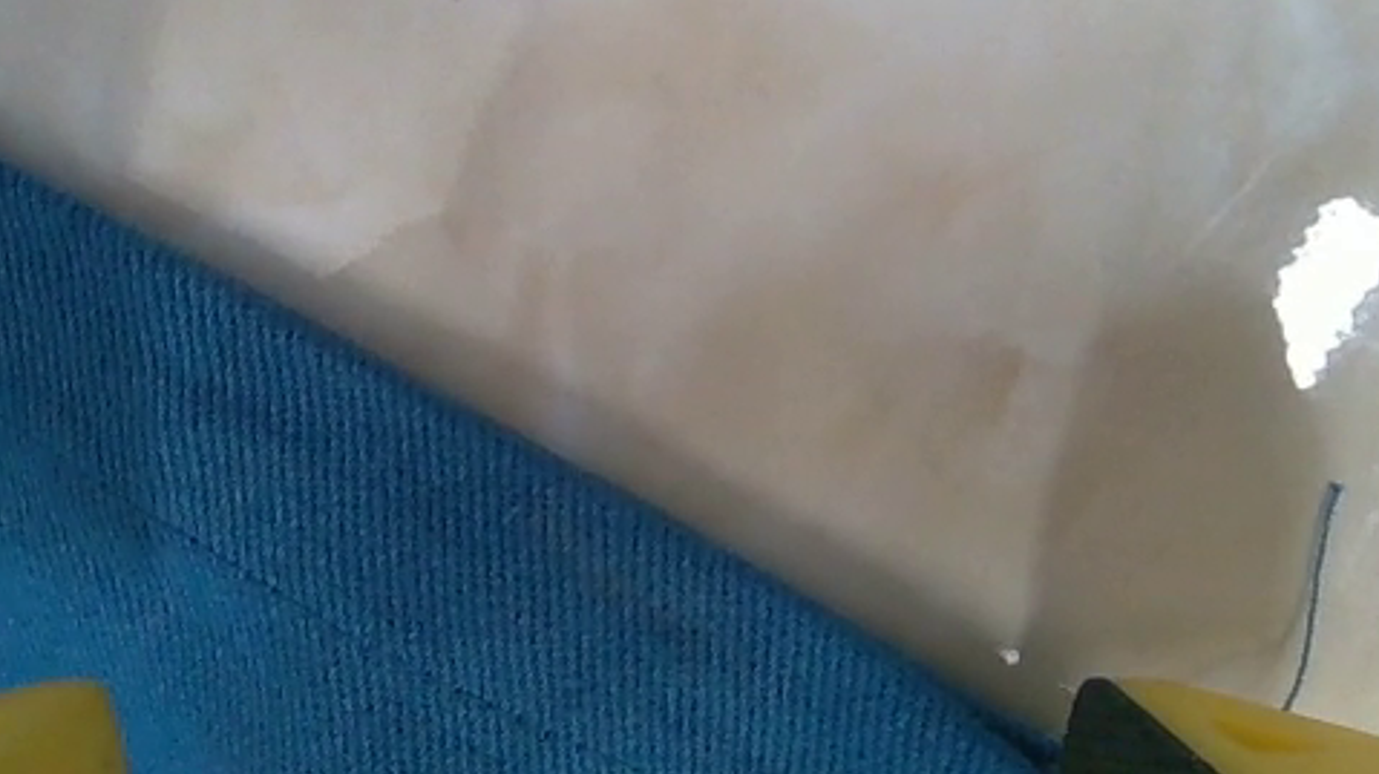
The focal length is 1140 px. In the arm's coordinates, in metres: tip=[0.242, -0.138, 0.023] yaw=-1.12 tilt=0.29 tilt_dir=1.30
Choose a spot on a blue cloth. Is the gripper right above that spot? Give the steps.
Blue cloth: at (467, 726)
Where the gripper would land: (634, 640)
Error right in the image: about -0.016 m
Error up in the image: about -0.011 m
Image right, in the arm's axes = (cos(yaw), sin(yaw)) = (cos(-1.12), sin(-1.12)) = (0.436, -0.900)
Image up, in the arm's axes = (-sin(yaw), cos(yaw)) = (0.900, 0.436)
Move = error right * image right + error up * image up = -0.016 * (0.436, -0.900) + (-0.011) * (0.900, 0.436) = (-0.017, 0.010) m
Target = tip + move = (0.242, -0.138) + (-0.017, 0.010) = (0.225, -0.128) m
Distance to move = sqrt((-0.017)^2 + 0.010^2) = 0.01972 m
Lined up (within 0.02 m)? 0.01972 < 0.02, so yes
